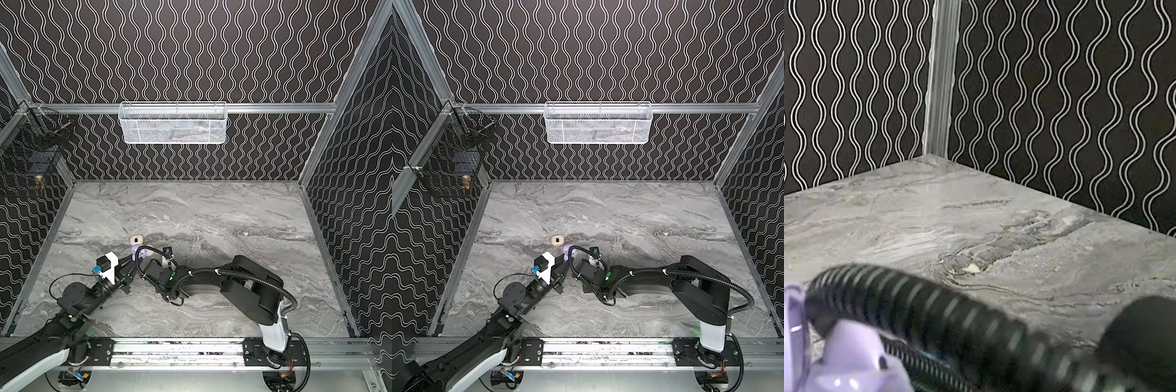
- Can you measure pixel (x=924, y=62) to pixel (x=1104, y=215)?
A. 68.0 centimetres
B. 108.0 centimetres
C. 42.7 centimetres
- C.
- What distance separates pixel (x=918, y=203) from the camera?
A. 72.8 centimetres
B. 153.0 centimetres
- A.
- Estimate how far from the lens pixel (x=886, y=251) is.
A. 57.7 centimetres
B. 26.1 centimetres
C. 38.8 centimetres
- A.
